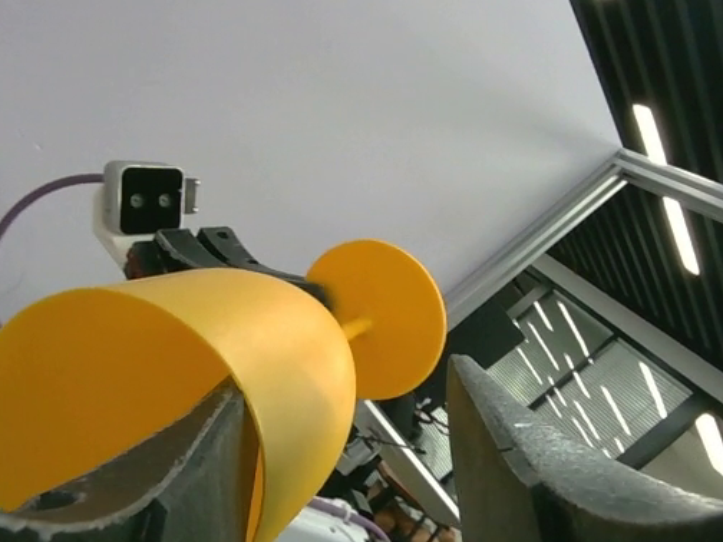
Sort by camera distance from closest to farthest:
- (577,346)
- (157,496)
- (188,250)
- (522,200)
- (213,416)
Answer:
(157,496) → (213,416) → (188,250) → (522,200) → (577,346)

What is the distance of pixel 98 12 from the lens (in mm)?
566

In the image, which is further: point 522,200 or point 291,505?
point 522,200

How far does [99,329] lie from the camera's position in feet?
0.480

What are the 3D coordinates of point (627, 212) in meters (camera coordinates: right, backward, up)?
(1.490, -3.453, 0.324)

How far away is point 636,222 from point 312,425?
367.4 cm

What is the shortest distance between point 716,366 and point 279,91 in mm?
3756

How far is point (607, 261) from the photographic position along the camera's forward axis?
4.047 meters

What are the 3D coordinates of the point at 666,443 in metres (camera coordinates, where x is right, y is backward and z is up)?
(1.853, -3.702, -1.051)

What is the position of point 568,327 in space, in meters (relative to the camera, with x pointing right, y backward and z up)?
(1.491, -4.428, -0.409)

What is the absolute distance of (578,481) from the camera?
0.072m

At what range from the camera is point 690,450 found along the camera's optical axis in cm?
363.5

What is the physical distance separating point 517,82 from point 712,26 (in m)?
1.798

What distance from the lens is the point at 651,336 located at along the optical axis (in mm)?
3978

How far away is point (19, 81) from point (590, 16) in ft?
8.606

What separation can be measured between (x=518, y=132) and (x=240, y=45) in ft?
1.205

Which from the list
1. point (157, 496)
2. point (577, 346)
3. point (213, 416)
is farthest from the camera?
point (577, 346)

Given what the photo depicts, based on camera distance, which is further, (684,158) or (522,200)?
(684,158)

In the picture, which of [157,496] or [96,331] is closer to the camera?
[157,496]

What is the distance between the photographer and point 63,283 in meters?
0.661

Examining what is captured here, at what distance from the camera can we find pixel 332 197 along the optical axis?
2.412 feet

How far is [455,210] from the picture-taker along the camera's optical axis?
0.810m

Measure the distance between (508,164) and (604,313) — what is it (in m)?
3.740
